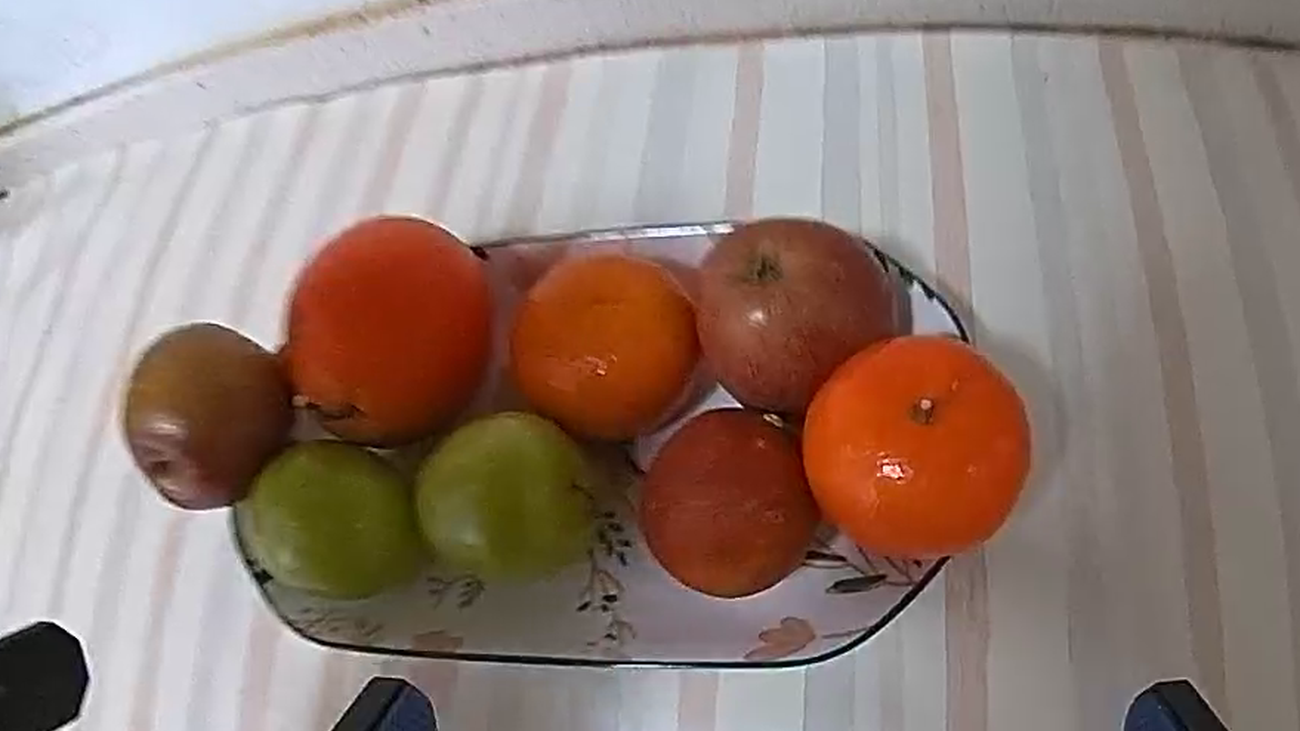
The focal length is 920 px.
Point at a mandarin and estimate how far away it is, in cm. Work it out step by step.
Location: (914, 443)
Endpoints: (809, 486), (1026, 413)
Apparent span = √((1026 − 809)² + (486 − 413)²) = 229 px
Actual span ≈ 6.1 cm
Depth = focal length × actual span / apparent span = 920 × 6.1 / 229 = 24.5 cm
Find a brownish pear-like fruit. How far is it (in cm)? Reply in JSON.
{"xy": [206, 415], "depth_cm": 25.6}
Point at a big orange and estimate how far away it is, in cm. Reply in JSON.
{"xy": [389, 327], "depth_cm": 26.9}
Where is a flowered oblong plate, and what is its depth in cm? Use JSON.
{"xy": [605, 623], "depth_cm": 28.2}
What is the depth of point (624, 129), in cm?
38.3
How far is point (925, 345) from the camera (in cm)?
24.5
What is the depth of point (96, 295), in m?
0.396
